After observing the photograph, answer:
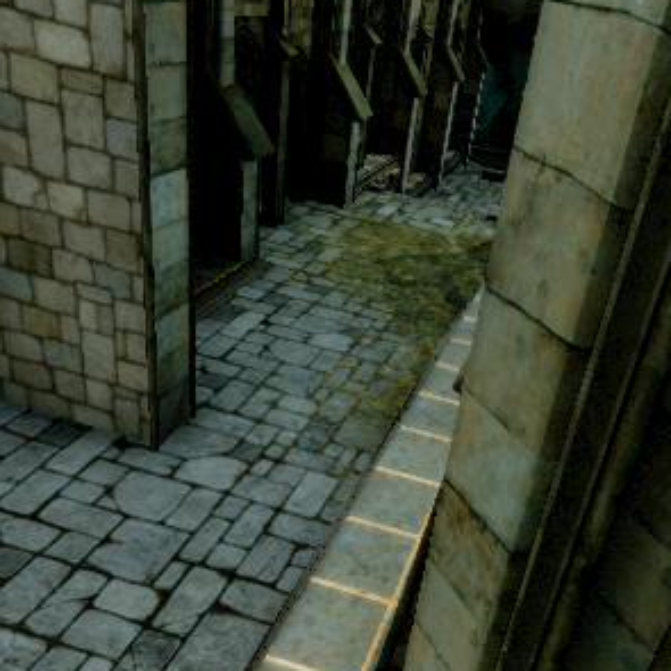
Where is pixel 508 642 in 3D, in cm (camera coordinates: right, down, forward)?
(54, 96, 212)

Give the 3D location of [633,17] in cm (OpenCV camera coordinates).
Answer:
(60, -63, 143)

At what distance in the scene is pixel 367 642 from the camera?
7095 millimetres

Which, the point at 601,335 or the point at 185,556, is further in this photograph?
the point at 185,556

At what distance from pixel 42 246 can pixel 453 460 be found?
848 cm

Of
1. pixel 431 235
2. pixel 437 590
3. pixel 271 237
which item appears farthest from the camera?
pixel 431 235

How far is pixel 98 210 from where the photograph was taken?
918 cm

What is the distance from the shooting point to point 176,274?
31.9ft

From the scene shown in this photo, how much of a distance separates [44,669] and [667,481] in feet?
22.7

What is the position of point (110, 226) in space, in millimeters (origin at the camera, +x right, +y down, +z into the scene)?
(-2481, -1193, 9199)

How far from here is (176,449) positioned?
405 inches

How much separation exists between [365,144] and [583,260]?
22.9m

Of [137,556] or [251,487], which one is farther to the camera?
[251,487]

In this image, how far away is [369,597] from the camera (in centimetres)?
765

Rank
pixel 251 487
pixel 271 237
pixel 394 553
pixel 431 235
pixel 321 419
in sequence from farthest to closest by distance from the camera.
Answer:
pixel 431 235
pixel 271 237
pixel 321 419
pixel 251 487
pixel 394 553

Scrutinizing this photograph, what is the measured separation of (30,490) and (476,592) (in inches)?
327

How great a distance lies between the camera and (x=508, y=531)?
197cm

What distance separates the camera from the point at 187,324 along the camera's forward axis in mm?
10269

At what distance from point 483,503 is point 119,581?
22.7 feet

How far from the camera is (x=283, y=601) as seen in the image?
792 centimetres

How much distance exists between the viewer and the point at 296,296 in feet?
50.0

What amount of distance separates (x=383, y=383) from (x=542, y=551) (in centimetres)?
1044

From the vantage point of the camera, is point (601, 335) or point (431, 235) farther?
point (431, 235)
